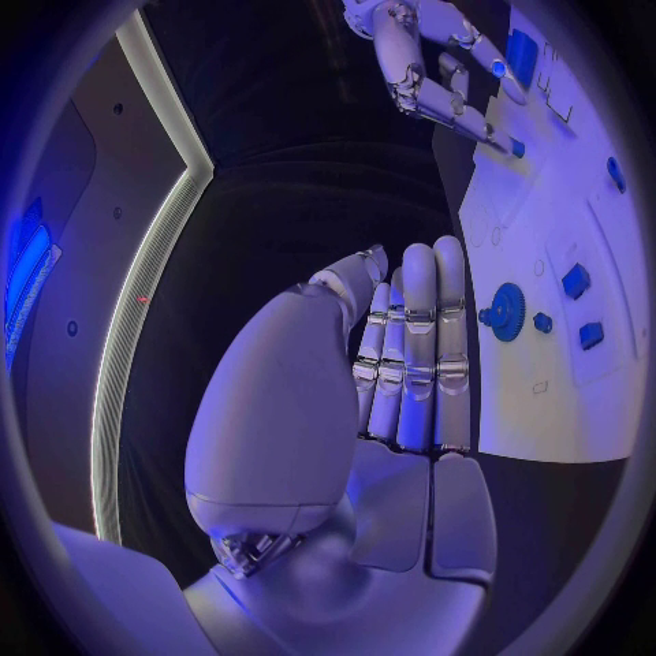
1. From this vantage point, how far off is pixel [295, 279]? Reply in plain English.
Its depth is about 682 millimeters.
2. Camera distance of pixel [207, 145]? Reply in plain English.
About 1151 millimeters.
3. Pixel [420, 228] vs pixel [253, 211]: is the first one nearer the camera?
Yes
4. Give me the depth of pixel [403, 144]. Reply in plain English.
Roughly 804 millimeters.
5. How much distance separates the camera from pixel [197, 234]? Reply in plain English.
Around 993 millimeters.
